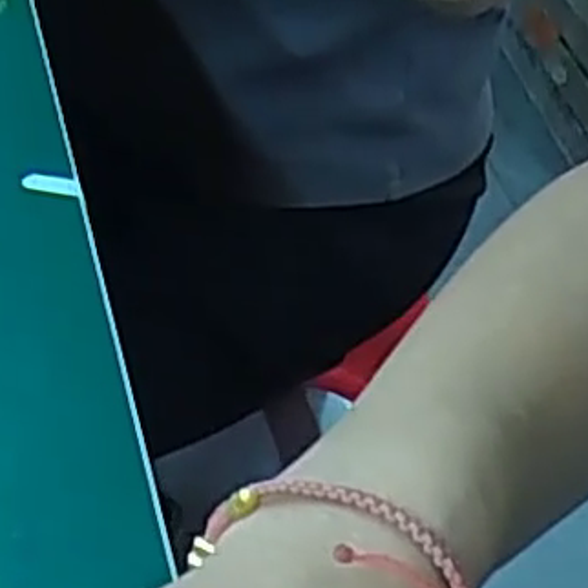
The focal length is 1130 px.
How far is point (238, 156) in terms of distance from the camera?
55.2cm

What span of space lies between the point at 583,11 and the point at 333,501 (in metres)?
1.37

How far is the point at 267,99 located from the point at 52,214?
257mm

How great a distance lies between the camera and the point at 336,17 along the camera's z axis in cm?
51.9

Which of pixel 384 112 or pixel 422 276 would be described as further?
pixel 422 276

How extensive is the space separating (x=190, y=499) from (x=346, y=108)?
0.47 metres

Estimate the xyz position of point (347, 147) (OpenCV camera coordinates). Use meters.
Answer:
(0.026, -0.071, 0.559)

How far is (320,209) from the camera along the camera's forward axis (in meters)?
0.57

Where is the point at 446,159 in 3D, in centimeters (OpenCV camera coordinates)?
(7.7, -6.9, 59.5)

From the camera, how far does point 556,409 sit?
243 millimetres

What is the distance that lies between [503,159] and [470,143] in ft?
3.33

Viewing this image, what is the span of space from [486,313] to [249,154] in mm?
306

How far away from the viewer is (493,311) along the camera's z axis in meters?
0.26

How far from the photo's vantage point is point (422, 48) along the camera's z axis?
532 mm

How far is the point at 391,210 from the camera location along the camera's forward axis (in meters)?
0.58

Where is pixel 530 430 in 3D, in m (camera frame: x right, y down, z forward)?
(0.047, 0.027, 0.232)

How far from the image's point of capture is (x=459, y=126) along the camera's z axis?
1.927 ft

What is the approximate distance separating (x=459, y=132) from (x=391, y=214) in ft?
0.18

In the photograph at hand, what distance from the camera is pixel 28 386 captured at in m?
0.29
